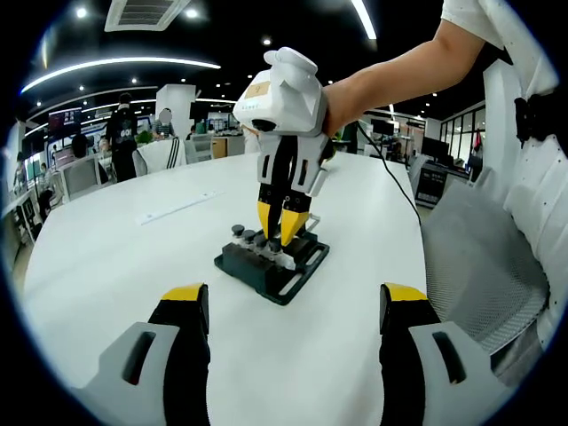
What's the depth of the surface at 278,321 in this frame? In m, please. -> About 0.189 metres.
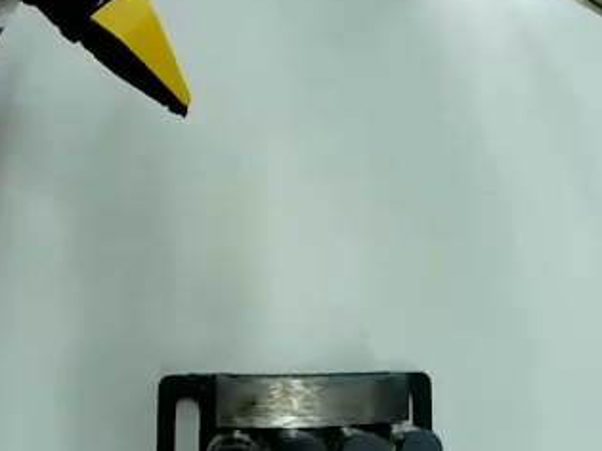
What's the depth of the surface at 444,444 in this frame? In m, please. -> About 0.188 metres.
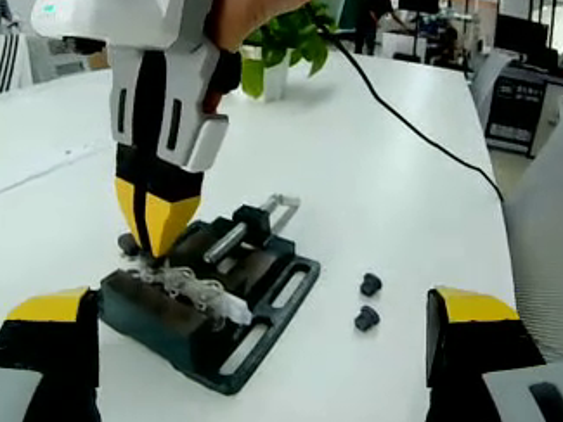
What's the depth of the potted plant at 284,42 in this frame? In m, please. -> About 0.740 metres.
